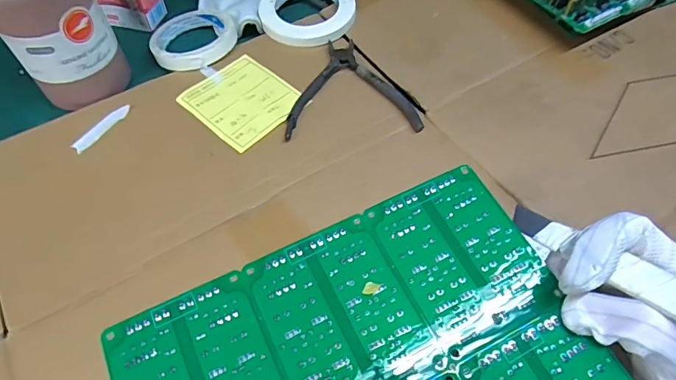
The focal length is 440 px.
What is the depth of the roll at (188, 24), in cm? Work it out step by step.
Opposite edges: (153, 56), (234, 23)
Physical span parallel to the image plane: about 10.1 cm
Span in pixels = sqrt((234 - 153)^2 + (56 - 23)^2) = 87 px
Depth = focal length * physical span / span in pixels = 440 * 10.1 / 87 = 51.1 cm
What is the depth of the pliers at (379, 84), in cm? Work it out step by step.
Opposite edges: (286, 124), (424, 125)
Physical span parallel to the image plane: about 14.5 cm
Span in pixels = sqrt((424 - 286)^2 + (125 - 124)^2) = 138 px
Depth = focal length * physical span / span in pixels = 440 * 14.5 / 138 = 46.2 cm
